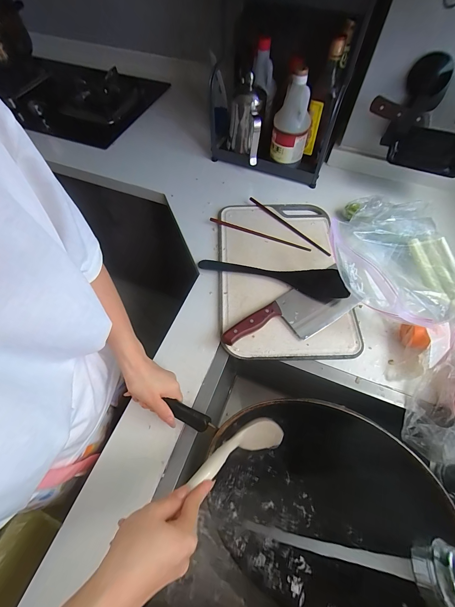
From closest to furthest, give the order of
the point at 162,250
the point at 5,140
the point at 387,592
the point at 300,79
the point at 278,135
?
the point at 5,140 → the point at 387,592 → the point at 300,79 → the point at 278,135 → the point at 162,250

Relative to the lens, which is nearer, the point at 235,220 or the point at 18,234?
the point at 18,234

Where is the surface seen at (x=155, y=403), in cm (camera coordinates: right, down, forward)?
(-10.9, 15.2, 40.8)

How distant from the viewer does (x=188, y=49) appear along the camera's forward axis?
31.45 inches

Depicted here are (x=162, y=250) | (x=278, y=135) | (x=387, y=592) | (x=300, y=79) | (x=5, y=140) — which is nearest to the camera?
(x=5, y=140)

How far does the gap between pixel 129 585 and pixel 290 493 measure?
0.32 m

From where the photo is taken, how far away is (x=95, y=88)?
0.85 meters

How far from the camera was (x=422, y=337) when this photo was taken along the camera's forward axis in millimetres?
462

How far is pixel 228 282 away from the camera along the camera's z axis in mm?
566

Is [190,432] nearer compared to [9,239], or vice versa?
[9,239]

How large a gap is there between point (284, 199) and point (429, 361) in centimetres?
53.4

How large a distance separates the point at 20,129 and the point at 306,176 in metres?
0.63

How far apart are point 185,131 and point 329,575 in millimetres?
1085

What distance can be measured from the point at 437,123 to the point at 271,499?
0.81m

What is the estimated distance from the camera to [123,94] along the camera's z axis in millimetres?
872

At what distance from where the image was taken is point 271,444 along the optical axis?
43.4 cm

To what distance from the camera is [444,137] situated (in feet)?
1.89

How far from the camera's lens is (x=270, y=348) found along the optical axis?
1.631 ft

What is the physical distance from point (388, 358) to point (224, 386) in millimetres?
371

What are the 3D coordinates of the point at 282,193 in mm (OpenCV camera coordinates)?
(156, -308, 751)

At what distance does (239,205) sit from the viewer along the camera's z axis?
671 millimetres

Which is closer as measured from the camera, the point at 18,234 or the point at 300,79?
the point at 18,234

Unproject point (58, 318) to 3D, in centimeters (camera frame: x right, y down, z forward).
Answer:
(-17.4, 1.5, 27.5)
